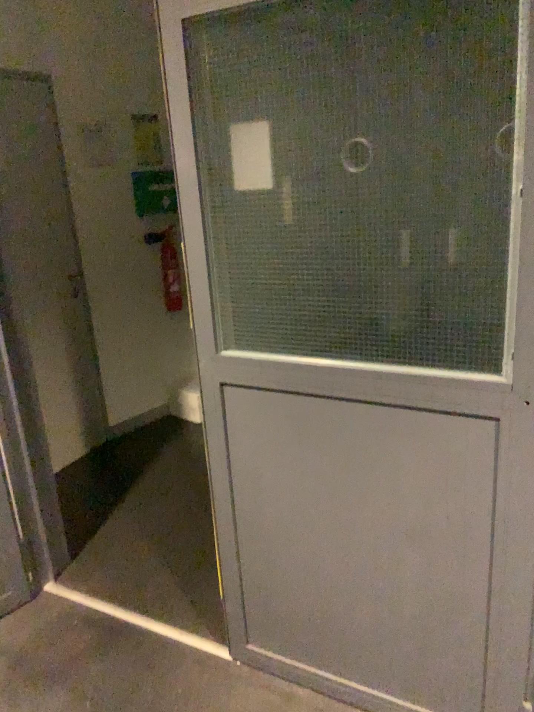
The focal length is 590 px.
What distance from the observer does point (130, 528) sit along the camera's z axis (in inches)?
106

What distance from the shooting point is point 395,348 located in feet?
4.46

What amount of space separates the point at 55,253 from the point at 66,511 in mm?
1413

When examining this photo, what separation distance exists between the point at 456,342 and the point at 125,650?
5.00ft

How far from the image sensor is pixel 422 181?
1.22 m

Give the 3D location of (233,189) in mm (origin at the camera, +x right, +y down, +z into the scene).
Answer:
(-77, -383, 1431)

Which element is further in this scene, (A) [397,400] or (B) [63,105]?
(B) [63,105]

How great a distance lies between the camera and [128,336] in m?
3.66

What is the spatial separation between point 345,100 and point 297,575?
4.04ft

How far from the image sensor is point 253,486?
1.65 meters

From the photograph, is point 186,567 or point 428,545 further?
point 186,567

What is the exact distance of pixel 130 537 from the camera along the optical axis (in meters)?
2.63

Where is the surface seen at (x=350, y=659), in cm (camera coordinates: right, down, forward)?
(24, 87, 167)

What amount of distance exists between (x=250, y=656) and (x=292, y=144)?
4.99 feet

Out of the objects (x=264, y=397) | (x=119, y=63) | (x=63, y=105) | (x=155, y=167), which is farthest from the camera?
(x=155, y=167)

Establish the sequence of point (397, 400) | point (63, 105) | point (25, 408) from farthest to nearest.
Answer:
point (63, 105), point (25, 408), point (397, 400)

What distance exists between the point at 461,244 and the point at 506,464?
48 cm

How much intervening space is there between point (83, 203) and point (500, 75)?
2.62 m

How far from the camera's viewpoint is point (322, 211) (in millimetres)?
1342

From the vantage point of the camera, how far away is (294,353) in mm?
1486

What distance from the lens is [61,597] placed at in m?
2.25

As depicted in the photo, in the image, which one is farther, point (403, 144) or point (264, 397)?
point (264, 397)

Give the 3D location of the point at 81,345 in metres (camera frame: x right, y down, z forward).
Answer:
(-1.05, -0.02, 3.38)
